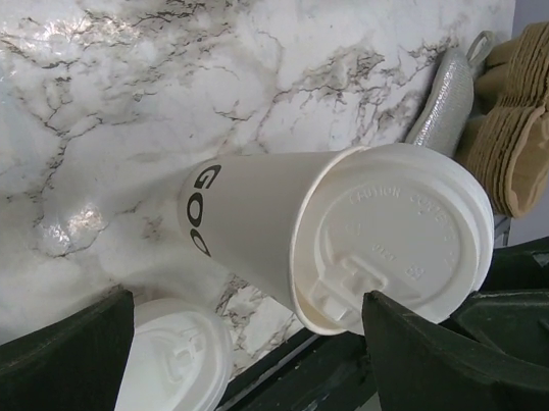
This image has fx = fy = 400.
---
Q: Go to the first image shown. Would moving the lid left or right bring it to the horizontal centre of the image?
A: Right.
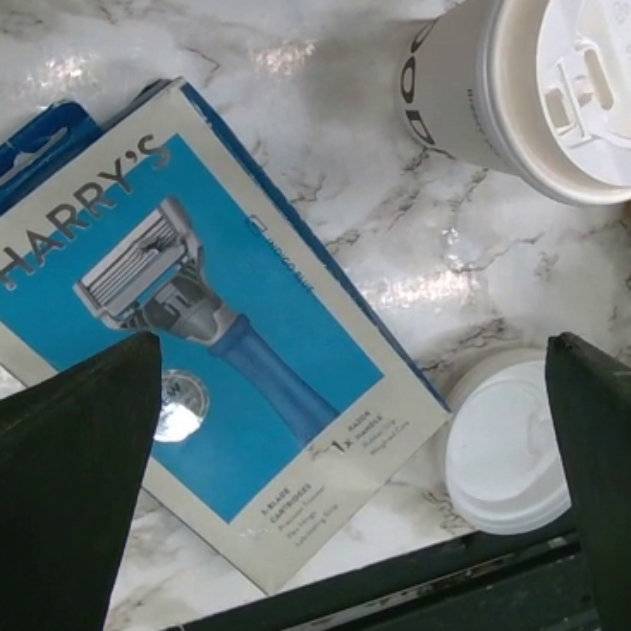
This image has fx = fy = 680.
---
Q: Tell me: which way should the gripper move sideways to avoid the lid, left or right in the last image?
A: Left.
